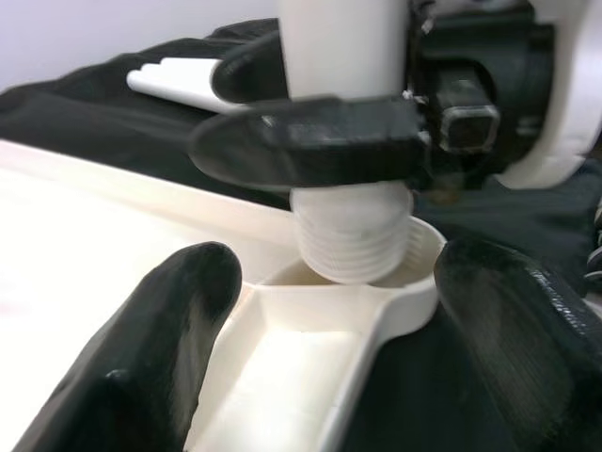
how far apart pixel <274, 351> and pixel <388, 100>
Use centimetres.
Somewhere around 11.4 centimetres.
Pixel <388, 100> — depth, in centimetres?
Approximately 9.2 centimetres.
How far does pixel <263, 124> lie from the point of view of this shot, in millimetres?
Estimated at 93 millimetres.
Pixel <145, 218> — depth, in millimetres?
Approximately 242 millimetres.
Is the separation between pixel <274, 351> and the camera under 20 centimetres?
Yes
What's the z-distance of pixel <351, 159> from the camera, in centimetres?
About 9.2 centimetres.
